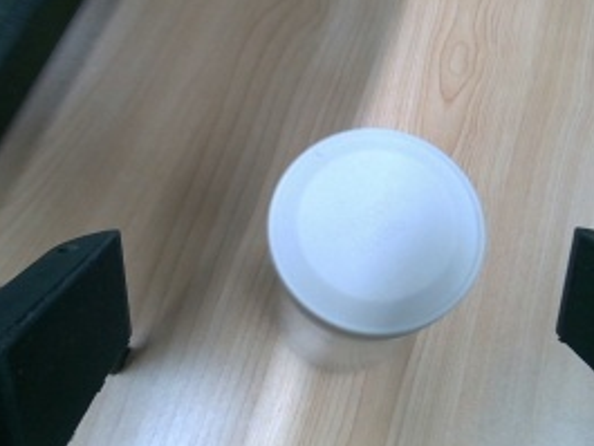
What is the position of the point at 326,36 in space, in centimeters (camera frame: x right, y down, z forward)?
(2.5, -16.2, 42.3)

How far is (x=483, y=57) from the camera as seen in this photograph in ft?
1.36

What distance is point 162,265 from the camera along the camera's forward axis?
0.36 meters

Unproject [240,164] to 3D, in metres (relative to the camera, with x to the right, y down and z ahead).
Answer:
(-0.045, -0.046, 0.386)

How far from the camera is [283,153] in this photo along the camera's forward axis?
1.273 ft

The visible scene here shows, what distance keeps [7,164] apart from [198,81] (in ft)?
0.55

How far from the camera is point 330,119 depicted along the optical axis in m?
0.40

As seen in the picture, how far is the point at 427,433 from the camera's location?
324mm

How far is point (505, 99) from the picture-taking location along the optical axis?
0.40m

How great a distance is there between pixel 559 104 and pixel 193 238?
316 mm

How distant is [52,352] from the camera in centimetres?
6.8

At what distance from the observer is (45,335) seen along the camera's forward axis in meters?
0.07

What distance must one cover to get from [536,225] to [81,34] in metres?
0.41

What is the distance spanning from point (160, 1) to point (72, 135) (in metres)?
0.15

